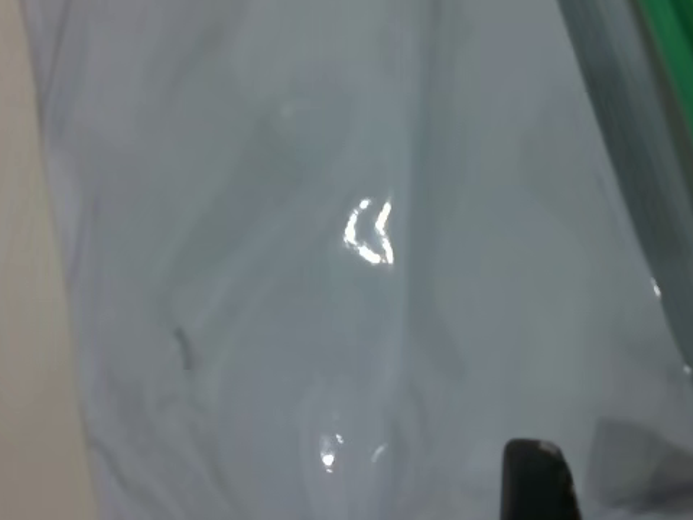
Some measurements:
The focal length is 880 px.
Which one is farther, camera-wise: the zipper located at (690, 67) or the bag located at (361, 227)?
the bag

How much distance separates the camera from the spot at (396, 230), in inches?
7.6 in

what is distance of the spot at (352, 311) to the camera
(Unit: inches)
7.9 in

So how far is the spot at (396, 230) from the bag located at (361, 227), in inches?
0.4 in

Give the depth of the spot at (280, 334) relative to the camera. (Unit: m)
0.221 m

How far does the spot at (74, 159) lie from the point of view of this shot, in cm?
30.2 cm

